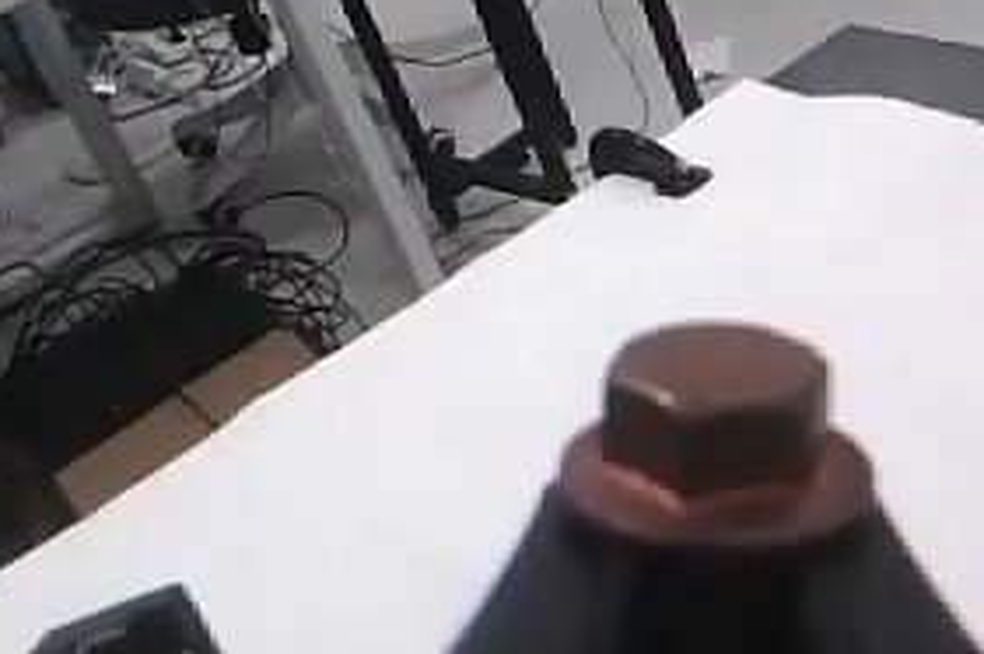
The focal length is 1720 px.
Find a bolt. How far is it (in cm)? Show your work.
Pixel: (719, 410)
Edges: (607, 414), (824, 414)
Size in pixels = 824 - 607 = 217 px
True size ≈ 1.4 cm
Distance = focal length × true size / size in pixels = 1720 × 1.4 / 217 = 11.1 cm
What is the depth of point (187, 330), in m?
2.04
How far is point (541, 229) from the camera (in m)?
0.78
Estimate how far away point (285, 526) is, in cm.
63.5
